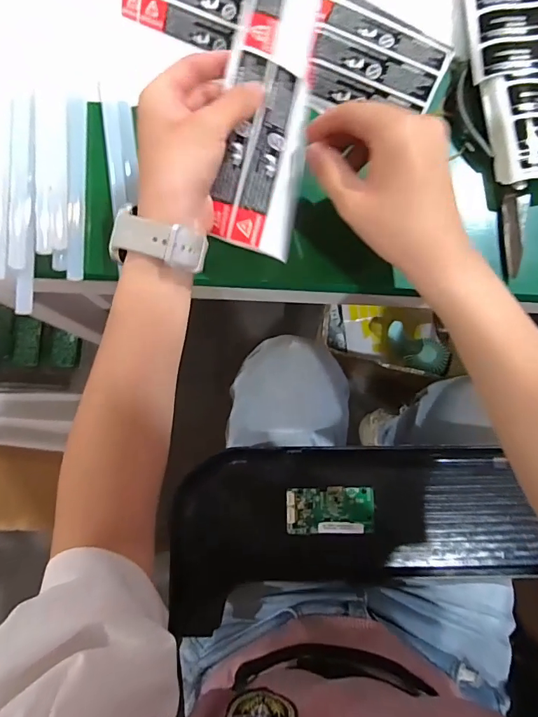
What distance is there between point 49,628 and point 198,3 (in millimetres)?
441

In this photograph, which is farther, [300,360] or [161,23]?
[300,360]

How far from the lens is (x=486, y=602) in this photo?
47.9 centimetres

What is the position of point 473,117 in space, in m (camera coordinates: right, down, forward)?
(0.164, -0.193, 0.355)

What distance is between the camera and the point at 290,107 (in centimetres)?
30.5

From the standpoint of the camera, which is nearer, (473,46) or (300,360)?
(473,46)

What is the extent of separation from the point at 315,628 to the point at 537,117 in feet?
1.57

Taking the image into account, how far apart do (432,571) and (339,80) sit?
19.28 inches

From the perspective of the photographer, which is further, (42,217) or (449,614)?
(449,614)

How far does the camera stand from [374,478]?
1.705ft

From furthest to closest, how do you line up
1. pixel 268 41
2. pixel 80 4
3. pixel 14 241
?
pixel 80 4 → pixel 14 241 → pixel 268 41

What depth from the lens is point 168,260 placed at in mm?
266

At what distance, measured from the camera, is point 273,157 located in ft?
1.00

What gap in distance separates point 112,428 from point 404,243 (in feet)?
0.72

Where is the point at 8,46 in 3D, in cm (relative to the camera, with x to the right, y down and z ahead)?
(-20.8, -24.9, 35.4)

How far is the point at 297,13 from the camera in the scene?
298 millimetres

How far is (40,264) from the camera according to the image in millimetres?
337

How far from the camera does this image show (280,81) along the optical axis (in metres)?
0.30

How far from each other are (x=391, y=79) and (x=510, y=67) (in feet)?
0.29

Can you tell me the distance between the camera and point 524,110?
339 millimetres

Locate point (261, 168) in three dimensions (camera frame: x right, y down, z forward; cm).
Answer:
(-0.5, -13.0, 30.4)

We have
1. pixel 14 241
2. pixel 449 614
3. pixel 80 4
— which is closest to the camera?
pixel 14 241

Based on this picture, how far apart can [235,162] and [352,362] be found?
2.881 ft
